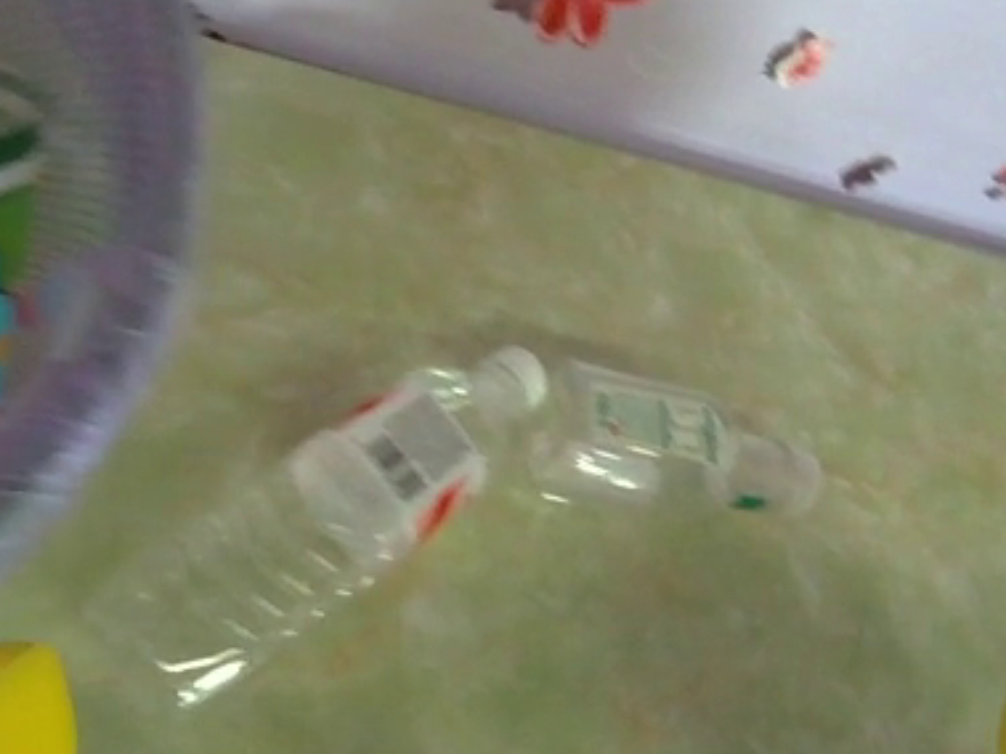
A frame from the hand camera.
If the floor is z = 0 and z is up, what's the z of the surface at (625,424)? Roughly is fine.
approx. 2 inches
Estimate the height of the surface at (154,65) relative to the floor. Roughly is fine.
approx. 11 inches
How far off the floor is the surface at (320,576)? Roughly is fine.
approx. 2 inches
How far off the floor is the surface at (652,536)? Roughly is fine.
approx. 0 inches
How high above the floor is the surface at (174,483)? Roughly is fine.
approx. 0 inches
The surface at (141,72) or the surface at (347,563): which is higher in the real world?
the surface at (141,72)
